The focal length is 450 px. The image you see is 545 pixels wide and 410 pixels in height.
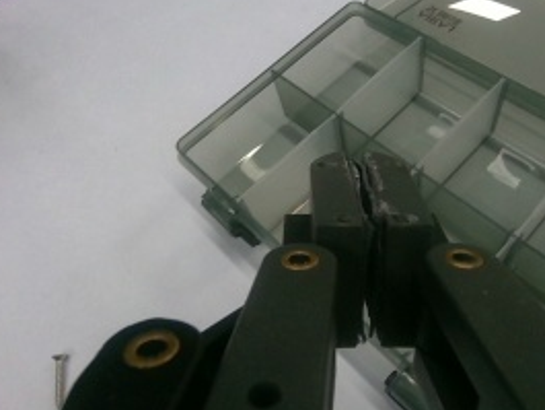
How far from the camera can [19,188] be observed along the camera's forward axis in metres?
0.293

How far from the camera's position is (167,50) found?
325mm

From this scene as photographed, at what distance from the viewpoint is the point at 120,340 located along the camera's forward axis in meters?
0.063

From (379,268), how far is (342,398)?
12.7 cm

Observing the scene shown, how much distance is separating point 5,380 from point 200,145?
149mm

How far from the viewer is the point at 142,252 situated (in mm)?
248

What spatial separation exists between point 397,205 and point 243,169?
0.572 feet

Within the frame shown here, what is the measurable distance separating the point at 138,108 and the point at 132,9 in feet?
0.354

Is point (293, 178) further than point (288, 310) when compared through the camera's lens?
Yes

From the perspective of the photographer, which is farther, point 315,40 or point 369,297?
point 315,40

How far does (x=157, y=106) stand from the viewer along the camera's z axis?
0.982 ft

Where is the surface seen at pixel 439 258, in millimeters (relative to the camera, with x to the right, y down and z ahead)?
(28, 9, 73)

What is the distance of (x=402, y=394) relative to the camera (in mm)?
159

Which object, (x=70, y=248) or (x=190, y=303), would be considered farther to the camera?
(x=70, y=248)

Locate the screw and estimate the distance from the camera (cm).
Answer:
(58, 369), 22.5 cm

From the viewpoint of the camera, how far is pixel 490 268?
6.9 cm

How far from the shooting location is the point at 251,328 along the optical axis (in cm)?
6.1

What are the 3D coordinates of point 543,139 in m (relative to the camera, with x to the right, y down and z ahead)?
(0.143, -0.035, 0.220)
